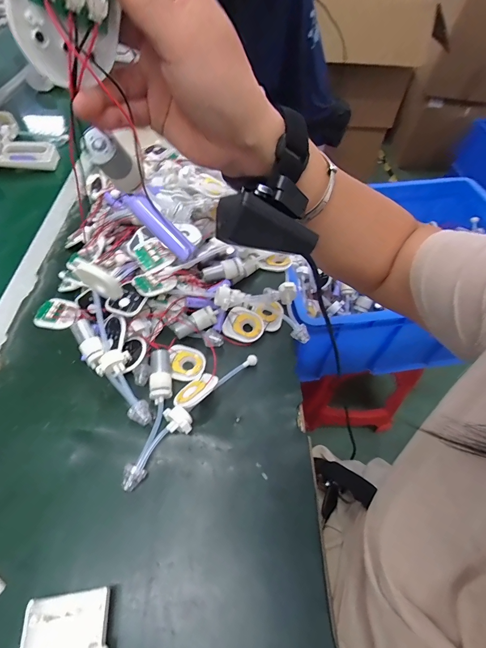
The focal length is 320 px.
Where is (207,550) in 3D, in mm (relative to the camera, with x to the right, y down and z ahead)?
(-35, 226, 320)

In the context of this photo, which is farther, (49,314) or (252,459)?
(49,314)

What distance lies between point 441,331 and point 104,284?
393mm

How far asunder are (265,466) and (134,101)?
0.357 metres

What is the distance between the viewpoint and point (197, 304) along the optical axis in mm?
460

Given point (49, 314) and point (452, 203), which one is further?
point (452, 203)

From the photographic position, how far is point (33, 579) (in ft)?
0.976

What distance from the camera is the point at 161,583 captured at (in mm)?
301

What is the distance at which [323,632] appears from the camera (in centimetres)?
28.6

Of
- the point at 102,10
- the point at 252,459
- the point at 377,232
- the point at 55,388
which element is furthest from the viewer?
the point at 55,388

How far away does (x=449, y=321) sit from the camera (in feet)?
0.831

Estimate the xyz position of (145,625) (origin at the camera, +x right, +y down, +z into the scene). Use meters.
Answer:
(-0.086, 0.265, 0.281)

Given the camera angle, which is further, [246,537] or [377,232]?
[246,537]

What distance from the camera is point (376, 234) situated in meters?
0.285

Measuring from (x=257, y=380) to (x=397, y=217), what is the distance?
25.5cm

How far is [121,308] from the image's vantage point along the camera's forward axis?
43.2 cm

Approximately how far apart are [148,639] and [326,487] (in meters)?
0.269

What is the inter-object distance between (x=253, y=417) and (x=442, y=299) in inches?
9.79

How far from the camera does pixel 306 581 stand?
30.8cm

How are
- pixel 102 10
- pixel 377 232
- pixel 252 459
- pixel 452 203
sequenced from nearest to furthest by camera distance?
pixel 102 10
pixel 377 232
pixel 252 459
pixel 452 203

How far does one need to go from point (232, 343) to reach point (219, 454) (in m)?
0.154

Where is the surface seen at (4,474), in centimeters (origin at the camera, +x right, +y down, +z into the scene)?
(-25.8, 16.3, 34.6)

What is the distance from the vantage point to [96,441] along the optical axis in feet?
1.212
